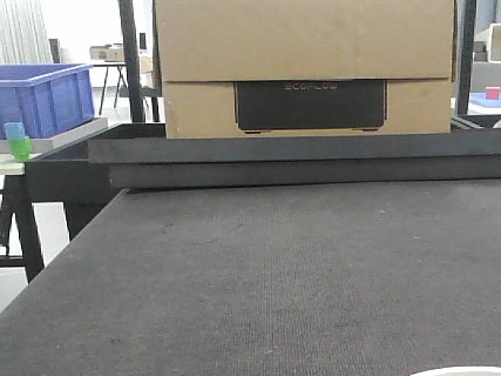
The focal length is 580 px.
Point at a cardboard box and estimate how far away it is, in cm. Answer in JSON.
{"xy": [269, 67], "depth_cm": 88.4}
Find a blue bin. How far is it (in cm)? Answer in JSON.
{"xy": [48, 96], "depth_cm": 144.9}
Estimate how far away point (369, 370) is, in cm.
41.6
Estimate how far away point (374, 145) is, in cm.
90.4
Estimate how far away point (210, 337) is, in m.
0.468
